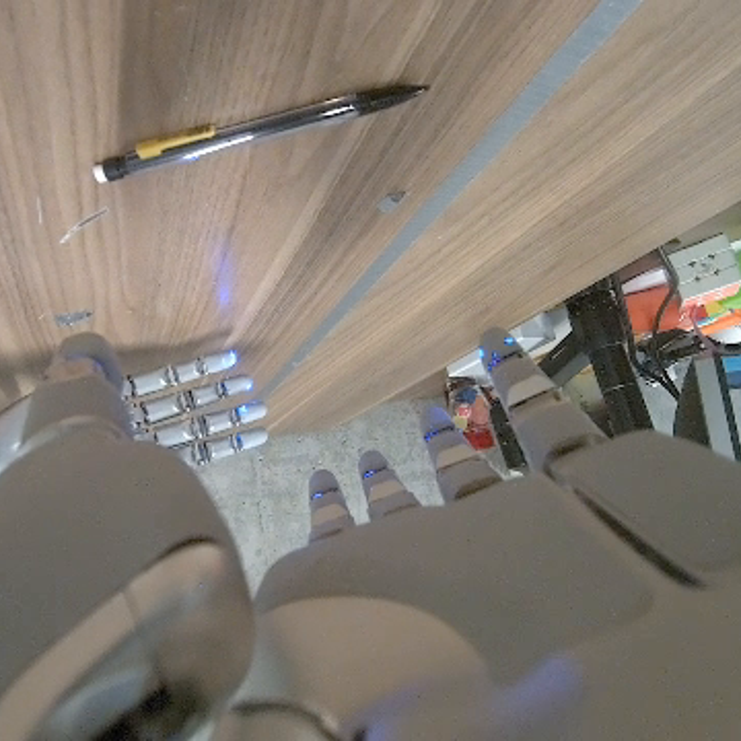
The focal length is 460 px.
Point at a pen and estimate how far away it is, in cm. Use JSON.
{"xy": [204, 140], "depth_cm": 19.7}
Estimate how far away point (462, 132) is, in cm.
22.5
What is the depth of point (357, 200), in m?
0.259
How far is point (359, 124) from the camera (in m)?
0.209
